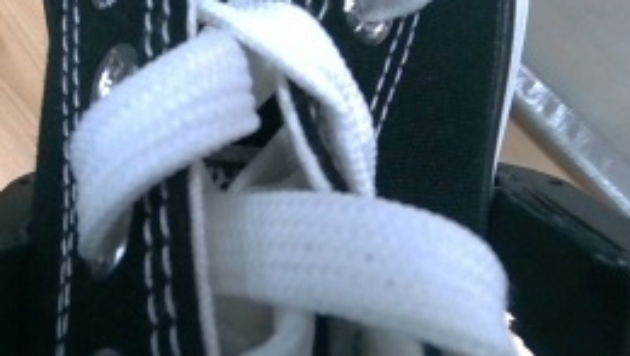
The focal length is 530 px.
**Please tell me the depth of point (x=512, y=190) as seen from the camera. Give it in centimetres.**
Point (x=512, y=190) has a depth from the camera of 9.0 cm.

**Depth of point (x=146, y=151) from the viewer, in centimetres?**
Along the camera's viewing axis, point (x=146, y=151) is 5.0 cm out.

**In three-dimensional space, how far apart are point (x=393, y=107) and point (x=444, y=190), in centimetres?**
The estimated distance from point (x=444, y=190) to point (x=393, y=107) is 1.5 cm.

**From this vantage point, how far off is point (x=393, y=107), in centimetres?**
Point (x=393, y=107) has a depth from the camera of 7.4 cm.

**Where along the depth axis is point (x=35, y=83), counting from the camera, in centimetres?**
In camera coordinates, point (x=35, y=83) has a depth of 28.7 cm.

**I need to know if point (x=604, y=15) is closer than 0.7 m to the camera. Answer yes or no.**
yes

